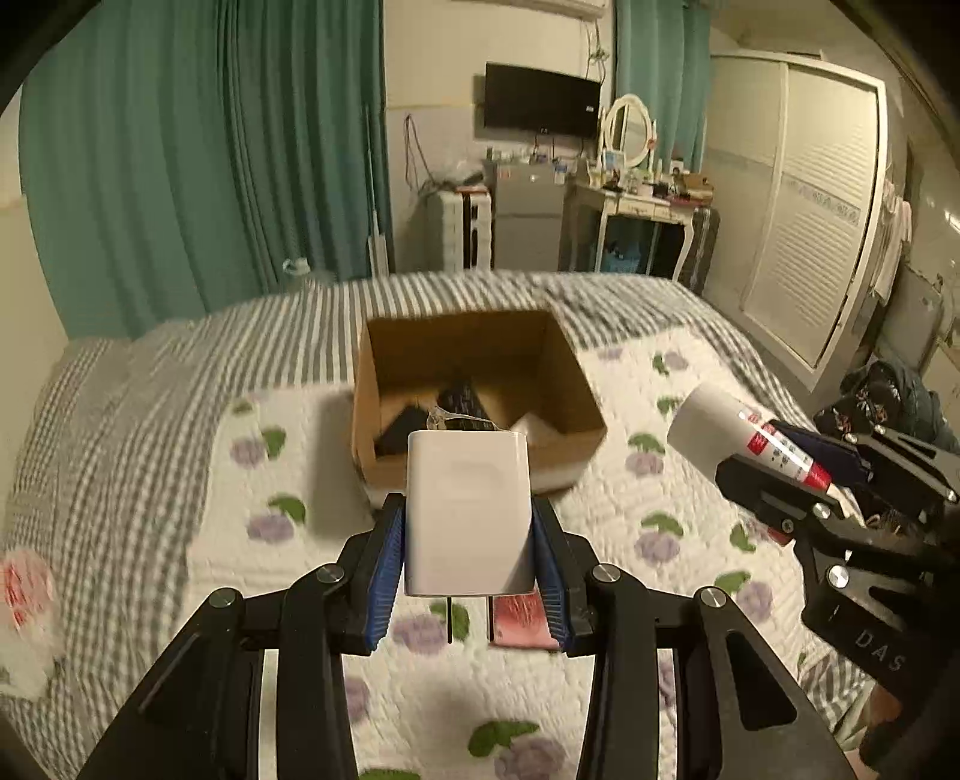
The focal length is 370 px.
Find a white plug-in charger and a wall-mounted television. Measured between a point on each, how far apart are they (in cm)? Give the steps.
White plug-in charger: at (468, 510), depth: about 10.6 cm
Wall-mounted television: at (540, 108), depth: about 161.3 cm
Offset in the image plane: about 186.6 cm
Depth offset = 161.3 - 10.6 = 150.7 cm
Straight-line distance = sqrt(offset in the image plane^2 + depth offset^2) = sqrt(186.6^2 + 150.7^2) = 239.9 cm
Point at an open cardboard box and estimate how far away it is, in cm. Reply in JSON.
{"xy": [570, 384], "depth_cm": 38.0}
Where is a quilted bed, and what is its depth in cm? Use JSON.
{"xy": [618, 528], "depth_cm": 34.8}
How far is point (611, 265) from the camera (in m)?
2.01
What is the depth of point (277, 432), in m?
0.40
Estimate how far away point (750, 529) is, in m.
0.29
